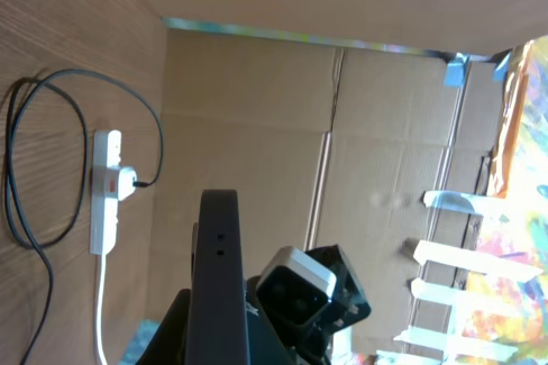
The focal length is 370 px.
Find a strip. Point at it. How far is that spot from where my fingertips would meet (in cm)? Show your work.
Where the fingertips would meet: pixel (219, 308), depth ≈ 9.5 cm
Strip: pixel (477, 262), depth ≈ 94.6 cm
Ahead = object depth − fingertip depth = 94.6 − 9.5 = 85.1 cm
Right of the fingertips ≈ 66.7 cm
Down from the fingertips ≈ 18.3 cm
Straight-line distance = √(ahead² + right² + down²) = √(85.1² + 66.7² + 18.3²) = 109.7 cm
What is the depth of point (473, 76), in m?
0.87
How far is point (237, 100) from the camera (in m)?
0.94
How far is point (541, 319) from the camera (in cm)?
95.7
